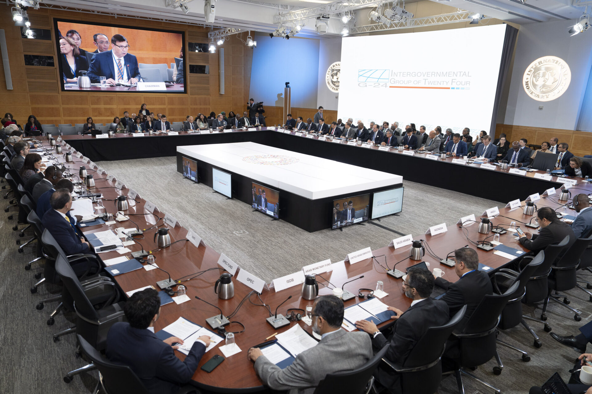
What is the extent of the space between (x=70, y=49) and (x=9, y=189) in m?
6.84

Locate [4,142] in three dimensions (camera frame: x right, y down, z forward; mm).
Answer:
(-6184, -1156, 7914)

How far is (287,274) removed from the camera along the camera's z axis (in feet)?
14.9

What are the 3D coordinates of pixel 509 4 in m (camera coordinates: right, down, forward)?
(4.77, -4.30, 8.32)

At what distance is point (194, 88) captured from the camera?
49.2 ft

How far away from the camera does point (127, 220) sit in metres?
4.24

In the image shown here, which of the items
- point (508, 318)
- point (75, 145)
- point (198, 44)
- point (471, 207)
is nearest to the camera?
point (508, 318)

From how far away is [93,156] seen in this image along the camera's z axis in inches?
386

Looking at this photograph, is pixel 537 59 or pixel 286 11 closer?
pixel 537 59

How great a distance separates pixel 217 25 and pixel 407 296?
12841mm

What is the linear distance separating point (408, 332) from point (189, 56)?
48.1 ft

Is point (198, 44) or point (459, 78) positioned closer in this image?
point (459, 78)

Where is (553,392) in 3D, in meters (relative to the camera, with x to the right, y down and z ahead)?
(1.58, 1.20, 2.28)

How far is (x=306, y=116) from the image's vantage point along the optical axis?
16.5 meters

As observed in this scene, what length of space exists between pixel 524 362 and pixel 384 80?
1062 centimetres

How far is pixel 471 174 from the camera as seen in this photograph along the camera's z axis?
784 cm

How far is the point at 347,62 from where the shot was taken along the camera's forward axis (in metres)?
13.5

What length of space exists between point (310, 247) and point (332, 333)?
3.35 meters

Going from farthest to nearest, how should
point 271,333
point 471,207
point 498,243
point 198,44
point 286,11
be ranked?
point 198,44
point 286,11
point 471,207
point 498,243
point 271,333

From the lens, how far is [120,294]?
3.11 metres

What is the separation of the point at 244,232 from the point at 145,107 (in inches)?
396

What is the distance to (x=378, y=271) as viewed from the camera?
132 inches

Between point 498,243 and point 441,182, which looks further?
point 441,182
